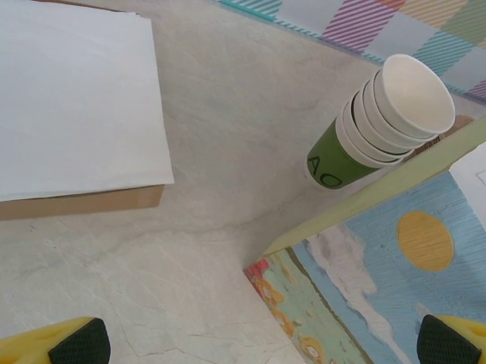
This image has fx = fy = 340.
**If this image were split down the middle into two tiles, which tile would lack the paper cup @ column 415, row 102, right or left?**
left

**Would you disagree or agree that, from the camera's view, the paper cup is not on the gripper's right?**
disagree

